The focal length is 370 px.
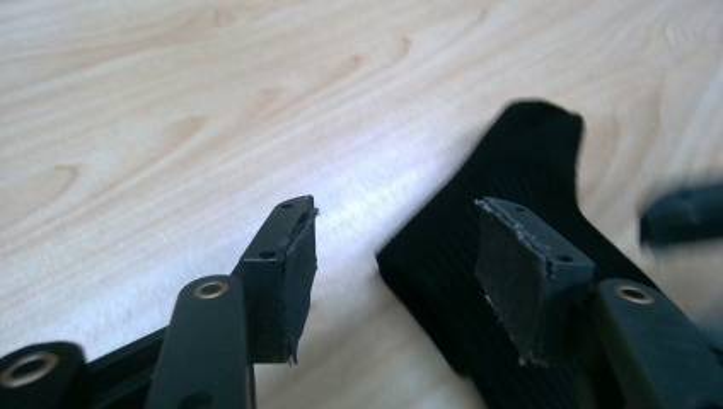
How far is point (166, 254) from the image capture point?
0.129 meters

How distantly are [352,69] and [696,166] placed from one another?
0.595 ft

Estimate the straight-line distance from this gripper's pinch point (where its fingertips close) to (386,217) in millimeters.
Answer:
35

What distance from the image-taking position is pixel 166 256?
0.423 feet

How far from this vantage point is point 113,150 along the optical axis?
5.74 inches

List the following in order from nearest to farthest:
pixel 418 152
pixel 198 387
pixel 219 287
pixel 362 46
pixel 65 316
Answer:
pixel 198 387
pixel 219 287
pixel 65 316
pixel 418 152
pixel 362 46

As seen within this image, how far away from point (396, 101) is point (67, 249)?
0.475 feet

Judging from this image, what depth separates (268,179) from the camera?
0.149 metres

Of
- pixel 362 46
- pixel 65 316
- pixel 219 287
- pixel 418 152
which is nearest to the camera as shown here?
pixel 219 287

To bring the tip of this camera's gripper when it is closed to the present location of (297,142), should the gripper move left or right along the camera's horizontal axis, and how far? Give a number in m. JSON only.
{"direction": "left", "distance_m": 0.037}

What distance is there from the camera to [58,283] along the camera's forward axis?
0.120 m

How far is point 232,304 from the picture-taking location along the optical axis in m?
0.063

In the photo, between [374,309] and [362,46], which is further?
[362,46]

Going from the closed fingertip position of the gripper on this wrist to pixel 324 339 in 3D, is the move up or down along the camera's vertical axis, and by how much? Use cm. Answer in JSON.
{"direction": "down", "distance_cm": 3.7}

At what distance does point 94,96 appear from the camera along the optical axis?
0.157 m

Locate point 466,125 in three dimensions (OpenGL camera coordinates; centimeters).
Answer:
(5.0, 3.8, -17.8)

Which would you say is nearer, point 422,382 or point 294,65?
point 422,382

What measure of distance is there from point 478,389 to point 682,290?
0.102m

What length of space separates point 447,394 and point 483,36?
0.625ft

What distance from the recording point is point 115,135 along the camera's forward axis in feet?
0.490

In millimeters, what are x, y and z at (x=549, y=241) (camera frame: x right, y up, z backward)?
(39, -7, -76)

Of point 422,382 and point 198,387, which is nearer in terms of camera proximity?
point 198,387

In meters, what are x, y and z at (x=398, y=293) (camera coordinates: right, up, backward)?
(0.013, -0.032, -0.133)

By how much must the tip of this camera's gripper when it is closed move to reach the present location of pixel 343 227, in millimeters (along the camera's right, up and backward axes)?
(-17, -1, -30)

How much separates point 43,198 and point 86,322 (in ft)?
0.169

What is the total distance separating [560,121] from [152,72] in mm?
186

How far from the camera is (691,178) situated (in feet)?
0.596
